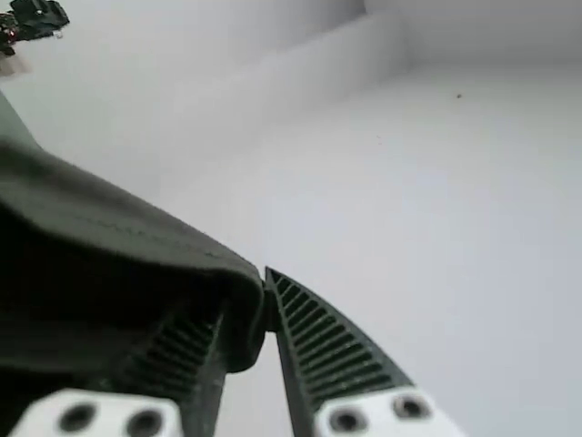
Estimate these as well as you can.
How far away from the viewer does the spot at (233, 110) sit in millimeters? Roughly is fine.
1003
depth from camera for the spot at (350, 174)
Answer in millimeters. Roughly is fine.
617
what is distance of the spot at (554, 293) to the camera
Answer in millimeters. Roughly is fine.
308
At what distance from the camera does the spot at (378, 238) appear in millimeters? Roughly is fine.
449
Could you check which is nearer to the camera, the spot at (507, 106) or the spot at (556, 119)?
spot at (556, 119)
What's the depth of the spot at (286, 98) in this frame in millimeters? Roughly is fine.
1020
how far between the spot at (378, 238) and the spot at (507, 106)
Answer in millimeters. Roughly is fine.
348
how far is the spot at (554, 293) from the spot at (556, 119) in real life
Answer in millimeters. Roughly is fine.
328
